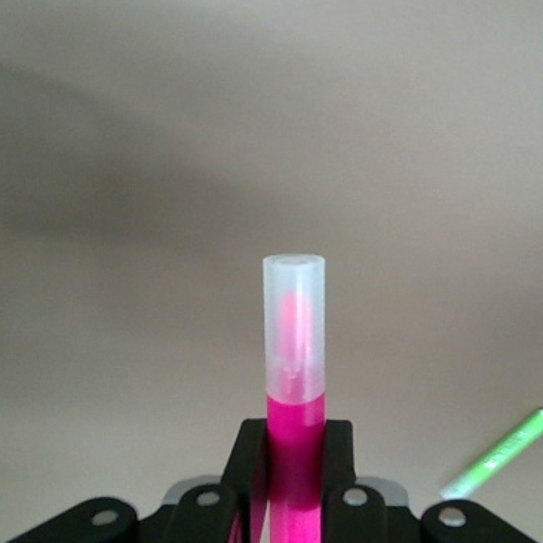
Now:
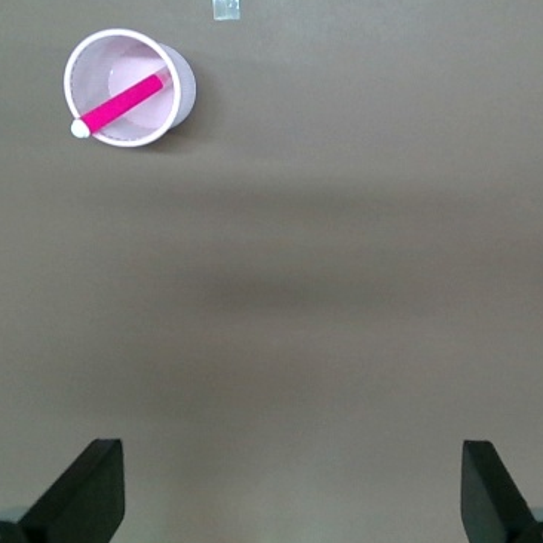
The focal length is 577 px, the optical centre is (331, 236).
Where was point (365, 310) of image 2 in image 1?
[172, 433]
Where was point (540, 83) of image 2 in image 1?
[478, 192]
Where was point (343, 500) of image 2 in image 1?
out of view
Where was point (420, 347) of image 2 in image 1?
hidden
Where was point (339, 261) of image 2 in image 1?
[146, 372]
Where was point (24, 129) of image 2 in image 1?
out of view
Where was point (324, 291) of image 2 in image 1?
[115, 406]
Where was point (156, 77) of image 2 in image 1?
out of view
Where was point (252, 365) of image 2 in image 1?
out of view
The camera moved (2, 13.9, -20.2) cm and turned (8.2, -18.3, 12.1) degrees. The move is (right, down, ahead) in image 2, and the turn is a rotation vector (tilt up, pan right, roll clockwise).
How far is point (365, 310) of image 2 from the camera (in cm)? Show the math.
In image 1: (172, 433)
Lens distortion: small
With the camera's turn undone = (172, 433) rotated by (-8.2, 18.3, -12.1) degrees = (410, 535)
Disparity in y = 535 − 310 = 225 px
Pixels from centre = 535 − 236 = 299 px
Depth = (focal length × move down − pixels from centre × move ahead) ÷ disparity = (577 × 13.9 − 299 × (-20.2)) ÷ 225 = (8020.3 − (-6039.8)) ÷ 225 = 14060.1 ÷ 225 = 62.5 cm
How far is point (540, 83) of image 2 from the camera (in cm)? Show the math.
In image 1: (478, 192)
Lens distortion: small
With the camera's turn undone = (478, 192) rotated by (-8.2, 18.3, -12.1) degrees = (691, 219)
Disparity in x = 691 − 540 = 151 px
Pixels from centre = 691 − 331 = 360 px
Depth = (focal length × move right − pixels from centre × move ahead) ÷ disparity = (577 × 2 − 360 × (-20.2)) ÷ 151 = (1154 − (-7272)) ÷ 151 = 8426 ÷ 151 = 55.8 cm
